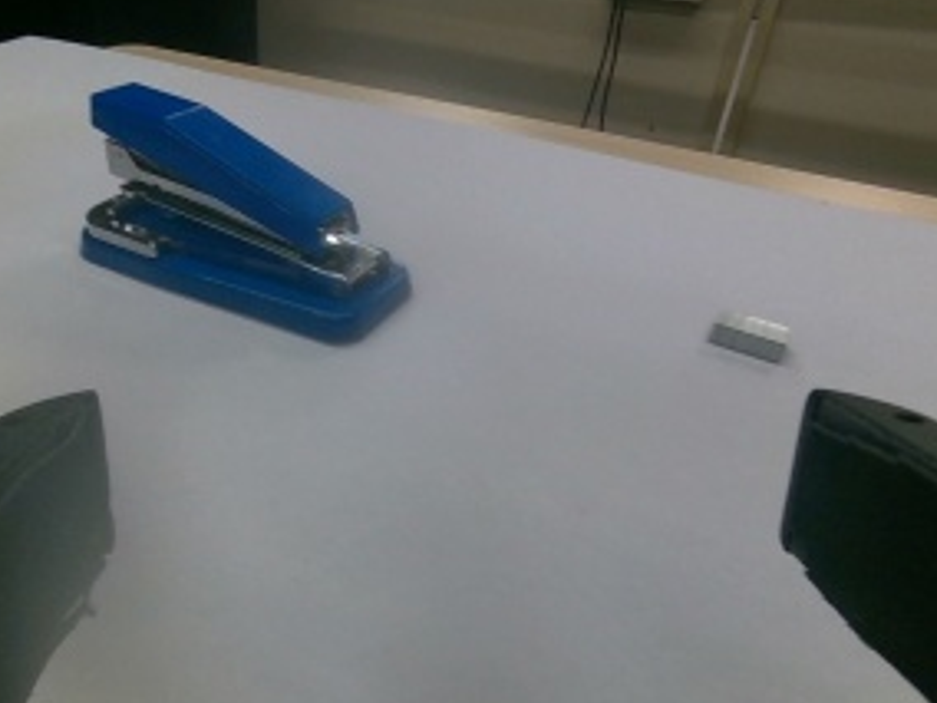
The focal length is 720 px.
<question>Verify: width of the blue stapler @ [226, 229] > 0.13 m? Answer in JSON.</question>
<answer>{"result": false}</answer>
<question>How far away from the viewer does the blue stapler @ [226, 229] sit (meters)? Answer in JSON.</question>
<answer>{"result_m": 0.263}</answer>
